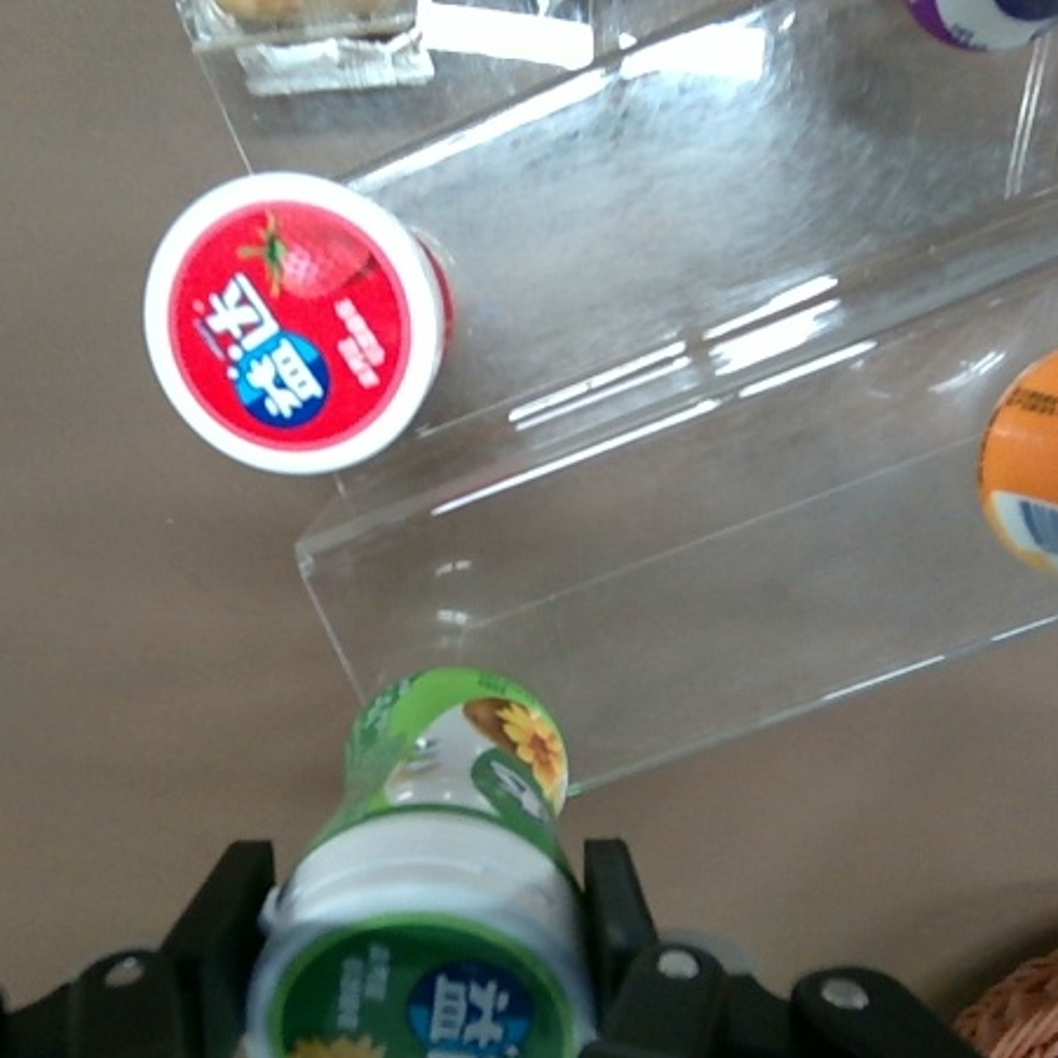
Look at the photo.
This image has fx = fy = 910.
To put the green gum at (423, 951) at the red-lidded bottle at (296, 320), which way in the frame must it move? Answer with up or down. Answer in JSON. -> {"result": "up"}
Assuming the camera doesn't move, which way should the red-lidded bottle at (296, 320) be pushed sideways so it sits in the horizontal centre of the image? Answer in JSON. -> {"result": "right"}
Does the red-lidded bottle at (296, 320) measure narrower than 4 cm? Answer in JSON. -> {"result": false}
